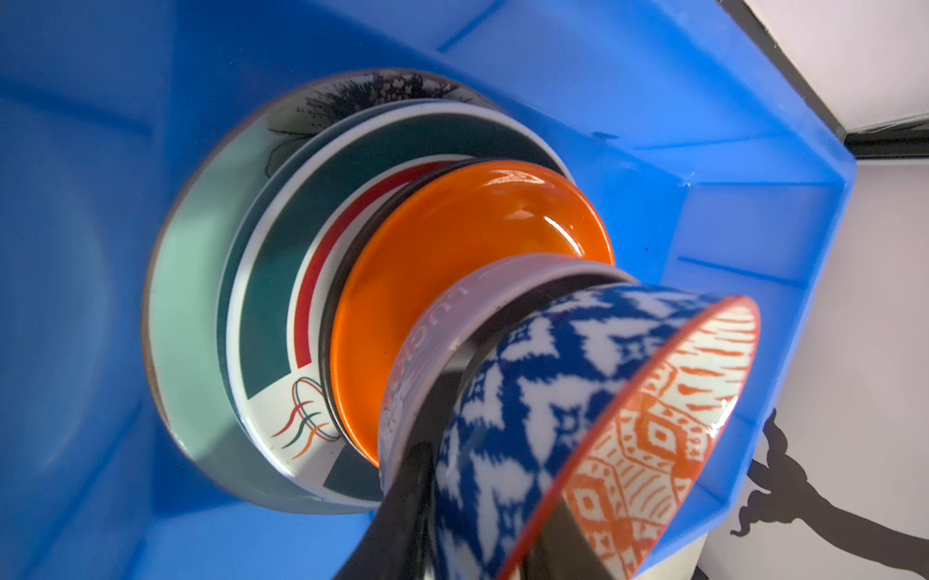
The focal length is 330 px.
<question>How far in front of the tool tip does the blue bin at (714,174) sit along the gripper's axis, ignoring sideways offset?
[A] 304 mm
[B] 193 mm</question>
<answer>[B]</answer>
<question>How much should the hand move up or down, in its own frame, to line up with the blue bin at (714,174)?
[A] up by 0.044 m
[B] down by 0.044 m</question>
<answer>[A]</answer>
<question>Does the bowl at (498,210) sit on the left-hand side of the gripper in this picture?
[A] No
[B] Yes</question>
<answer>[A]</answer>
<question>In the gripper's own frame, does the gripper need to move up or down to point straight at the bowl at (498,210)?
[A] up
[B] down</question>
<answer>[A]</answer>
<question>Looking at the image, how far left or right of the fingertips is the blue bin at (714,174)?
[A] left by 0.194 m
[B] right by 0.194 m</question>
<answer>[B]</answer>
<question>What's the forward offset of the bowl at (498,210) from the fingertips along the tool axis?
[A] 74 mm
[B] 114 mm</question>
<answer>[A]</answer>
